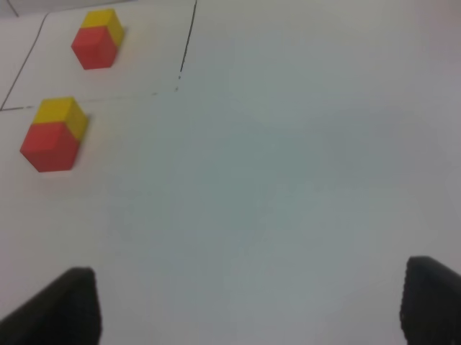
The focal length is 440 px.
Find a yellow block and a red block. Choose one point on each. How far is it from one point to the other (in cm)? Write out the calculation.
Yellow block: pixel (63, 109), depth ≈ 49.6 cm
Red block: pixel (50, 146), depth ≈ 47.0 cm
Difference across the image ≈ 4.4 cm
Depth difference = 49.6 - 47.0 = 2.6 cm
Total distance = sqrt(difference across the image^2 + depth difference^2) = sqrt(4.4^2 + 2.6^2) = 5.1 cm
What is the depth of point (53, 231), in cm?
44.4
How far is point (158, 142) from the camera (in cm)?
49.7
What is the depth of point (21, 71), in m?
0.633
